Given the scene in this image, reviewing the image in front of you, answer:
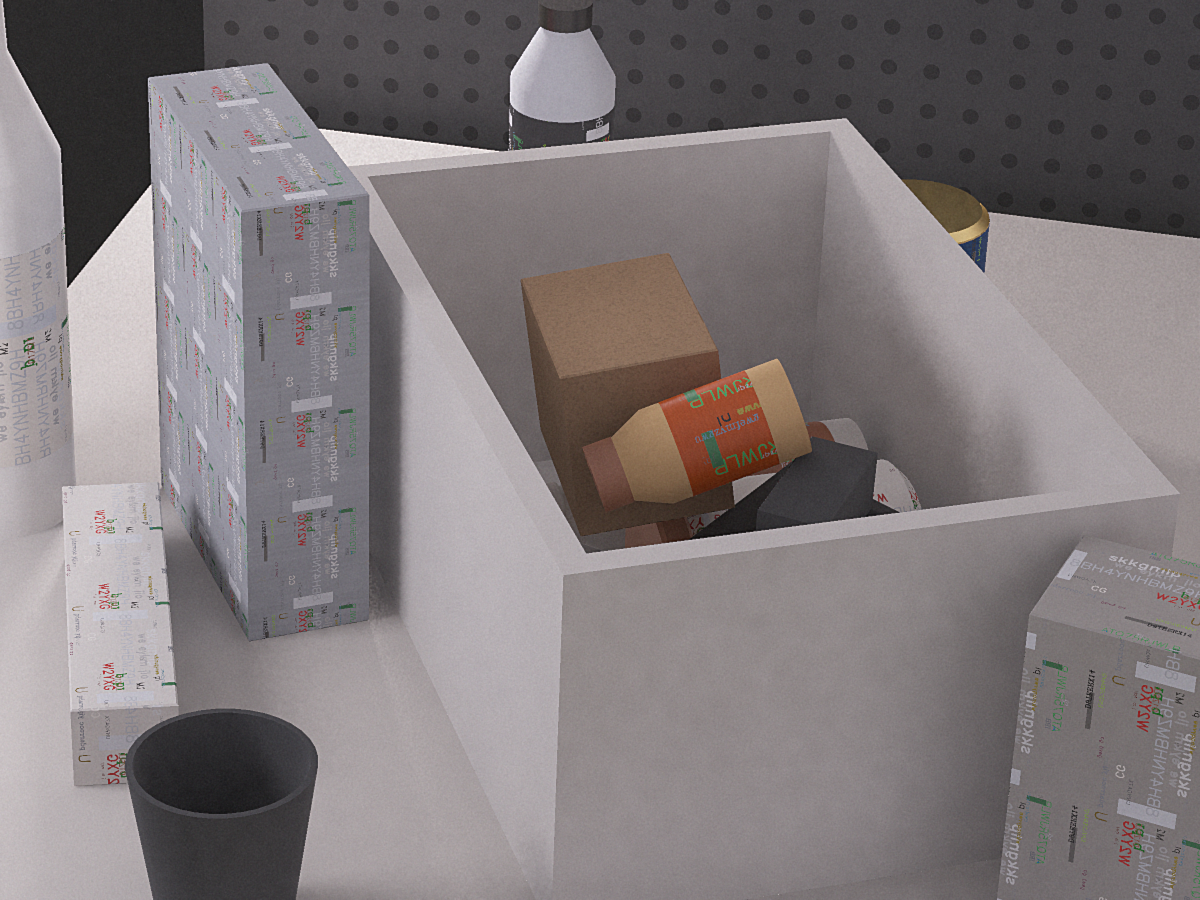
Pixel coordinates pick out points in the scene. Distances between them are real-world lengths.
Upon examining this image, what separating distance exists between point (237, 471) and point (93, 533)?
82mm

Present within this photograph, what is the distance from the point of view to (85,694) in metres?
1.466

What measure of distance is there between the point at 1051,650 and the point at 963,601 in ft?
0.203

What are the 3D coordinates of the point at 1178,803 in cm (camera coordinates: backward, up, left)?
(-133.4, -13.7, -22.5)

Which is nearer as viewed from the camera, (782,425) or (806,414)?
(782,425)

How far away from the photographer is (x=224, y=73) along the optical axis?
1.599 metres

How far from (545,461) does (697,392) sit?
0.879ft

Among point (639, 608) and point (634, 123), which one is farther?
point (634, 123)

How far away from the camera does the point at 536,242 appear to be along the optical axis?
1.668 m

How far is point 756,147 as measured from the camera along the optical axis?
1679 mm

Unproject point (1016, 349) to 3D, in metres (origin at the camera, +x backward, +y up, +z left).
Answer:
(-1.497, 0.044, -0.181)

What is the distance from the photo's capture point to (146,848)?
1.354 metres

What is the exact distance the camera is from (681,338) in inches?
59.35

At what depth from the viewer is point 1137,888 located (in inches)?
53.55

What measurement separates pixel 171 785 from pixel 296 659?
0.189m

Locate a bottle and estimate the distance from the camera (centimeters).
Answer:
(701, 439), 146.0 centimeters

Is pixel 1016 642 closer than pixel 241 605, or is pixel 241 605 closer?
pixel 1016 642

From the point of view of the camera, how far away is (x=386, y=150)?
2.056m
